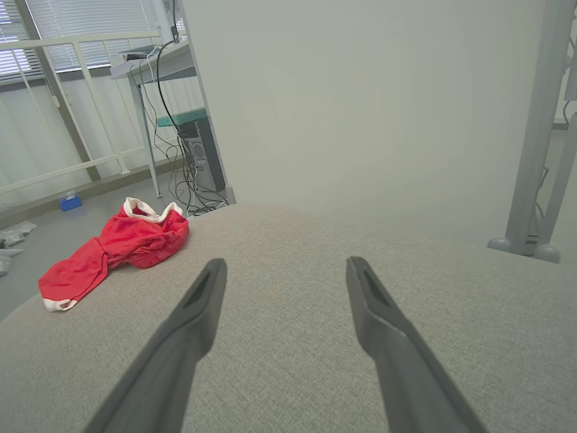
closer to viewer the surface at [97, 317] vs the surface at [94, 153] ... the surface at [97, 317]
the surface at [274, 88] or the surface at [69, 180] in front ... the surface at [274, 88]
the surface at [525, 412] distance from viewpoint ... 17.6 centimeters
sensor-to-surface at [259, 262] distance ... 38.0 centimeters
line length the surface at [97, 317] to the surface at [259, 262] ... 19.8 centimeters
the surface at [69, 180] / the surface at [274, 88] distance ... 203.9 centimeters
